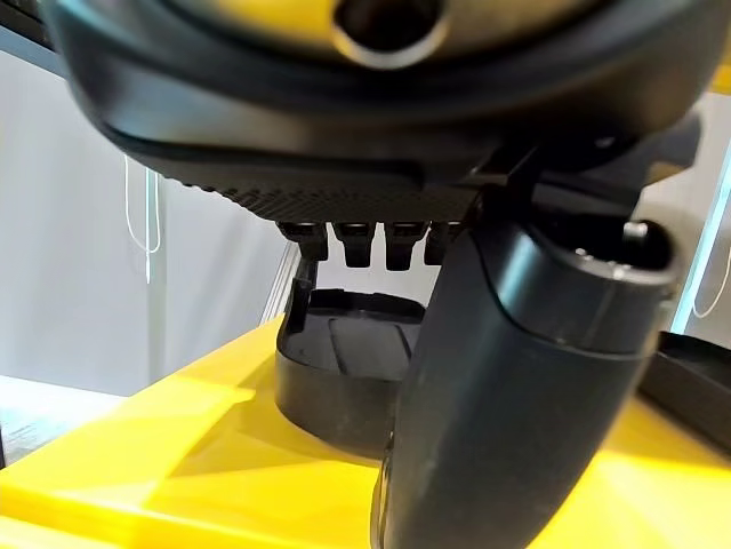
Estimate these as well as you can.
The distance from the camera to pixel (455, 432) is 65 mm.
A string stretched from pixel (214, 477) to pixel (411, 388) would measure 101 mm.
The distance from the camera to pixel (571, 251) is 52 mm.
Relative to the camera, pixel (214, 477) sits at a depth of 129 mm.
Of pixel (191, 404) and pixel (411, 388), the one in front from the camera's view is pixel (411, 388).
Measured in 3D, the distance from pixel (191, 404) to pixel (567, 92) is 194 mm.
